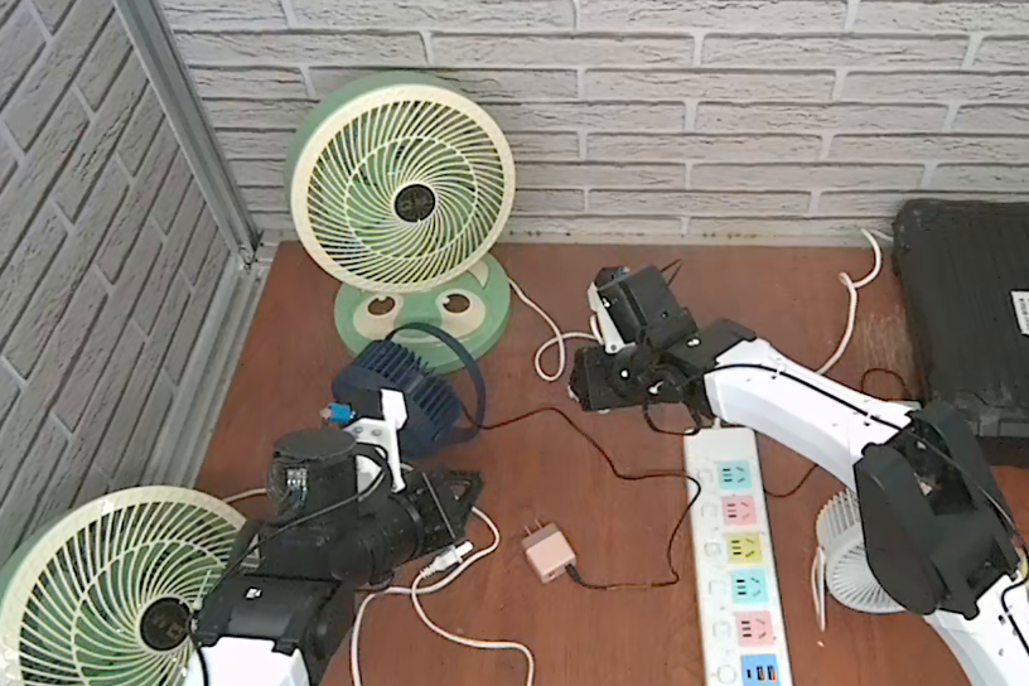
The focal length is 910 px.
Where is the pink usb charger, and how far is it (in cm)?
(547, 547), 92.6 cm
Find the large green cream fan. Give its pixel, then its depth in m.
(90, 624), 0.722 m
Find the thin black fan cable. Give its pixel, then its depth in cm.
(522, 418), 102.0 cm
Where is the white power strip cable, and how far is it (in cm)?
(861, 284), 118.9 cm
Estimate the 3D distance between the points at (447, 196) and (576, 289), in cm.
27.7
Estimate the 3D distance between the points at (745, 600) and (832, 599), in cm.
8.3
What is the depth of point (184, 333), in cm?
113.0
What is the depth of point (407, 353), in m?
0.95
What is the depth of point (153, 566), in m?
0.77
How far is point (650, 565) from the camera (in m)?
0.95
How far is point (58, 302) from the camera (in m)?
0.88
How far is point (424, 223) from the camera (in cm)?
95.9
